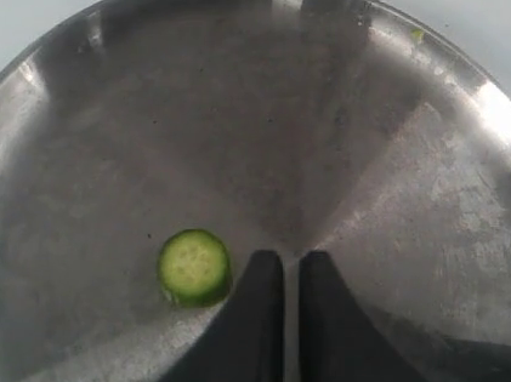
> Answer right or left: which side of the plate located at column 81, row 114 is the gripper on in the image?
right
> So in this frame, is the vegetable off to the left or the right of the gripper?
left
> In the image, to move the plate located at column 81, row 114 to the vegetable, is the direction down or up?
down
> Is 200 mm forward too far, in the sense that the gripper's fingertips would go past the plate located at column 81, row 114? Write 1 for yes and 0 for no.
1
